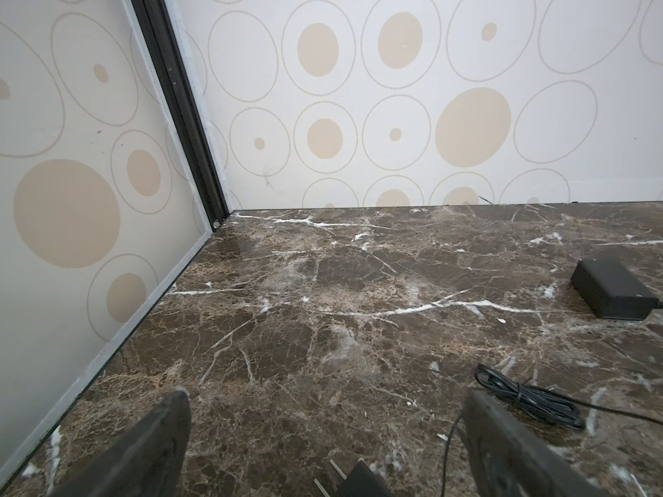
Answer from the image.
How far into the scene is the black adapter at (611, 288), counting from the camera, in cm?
About 24.2 centimeters.
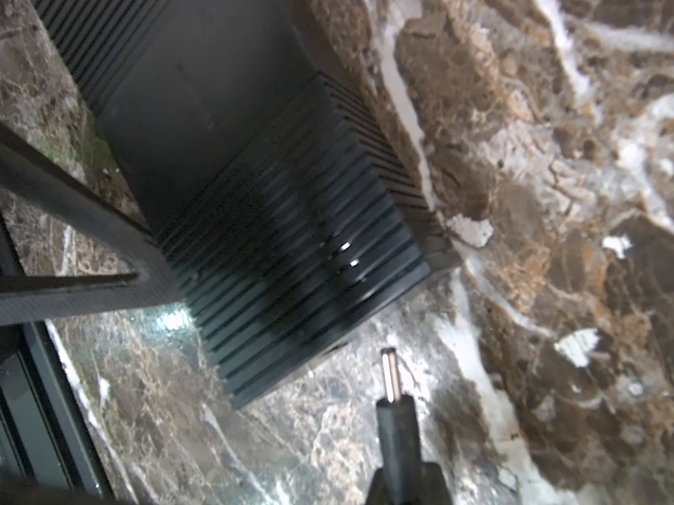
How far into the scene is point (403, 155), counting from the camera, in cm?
About 10.9 centimeters.
